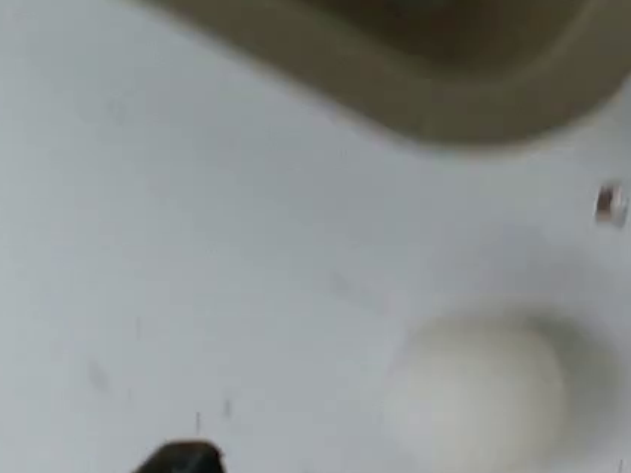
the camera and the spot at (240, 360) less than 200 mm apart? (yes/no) no
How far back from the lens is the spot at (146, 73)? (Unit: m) Close to 0.318 m.
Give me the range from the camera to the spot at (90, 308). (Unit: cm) It's 31.8 cm away.
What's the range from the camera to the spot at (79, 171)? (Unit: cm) The depth is 31.8 cm.
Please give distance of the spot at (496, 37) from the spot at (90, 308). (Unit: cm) Around 11.7 cm, point to point.
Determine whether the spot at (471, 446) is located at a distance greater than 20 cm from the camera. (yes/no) yes
